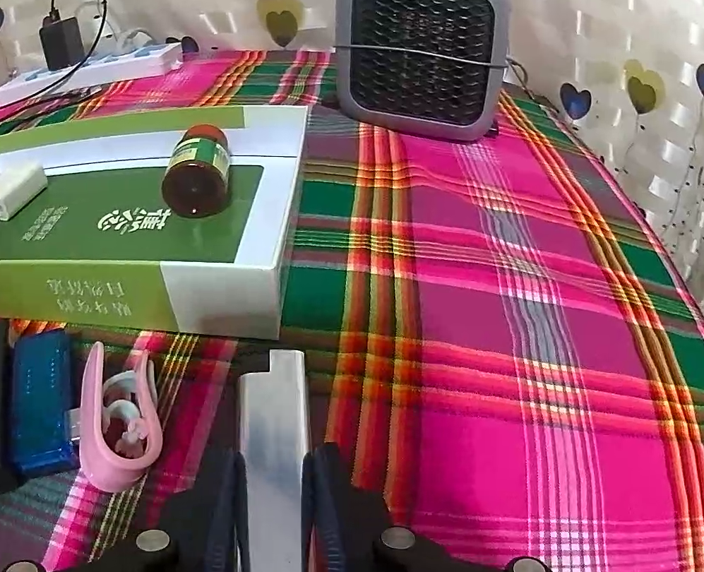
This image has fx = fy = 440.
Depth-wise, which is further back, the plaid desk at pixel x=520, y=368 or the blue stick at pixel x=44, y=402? plaid desk
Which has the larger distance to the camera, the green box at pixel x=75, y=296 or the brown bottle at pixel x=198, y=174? brown bottle
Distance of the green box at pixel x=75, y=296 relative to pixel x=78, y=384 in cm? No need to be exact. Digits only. 3
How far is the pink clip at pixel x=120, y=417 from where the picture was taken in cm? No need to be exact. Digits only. 11
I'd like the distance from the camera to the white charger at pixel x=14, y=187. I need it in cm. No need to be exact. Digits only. 20
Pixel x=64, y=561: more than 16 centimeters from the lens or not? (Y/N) N.
